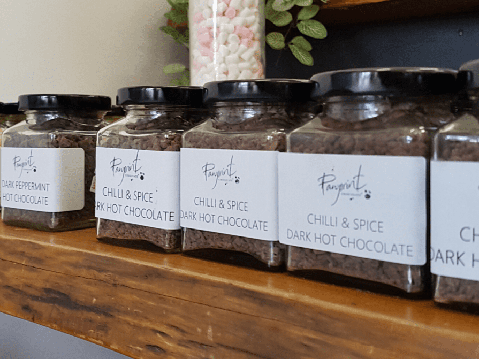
Confirm or deny: the glass jar at x=364, y=178 is wider than 0.1 m.
a: Yes
b: No
b
What's the spatial distance between the label on jar at x=355, y=205 and the glass jar at x=364, y=178?
0.013 m
How long is the black screw lid at x=386, y=82 in actual size?
a: 0.211 m
b: 0.118 m
c: 0.066 m
c
How long is the glass jar at x=364, y=178 from one end to the other?
a: 0.289 m
b: 0.172 m
c: 0.061 m
d: 0.102 m
d
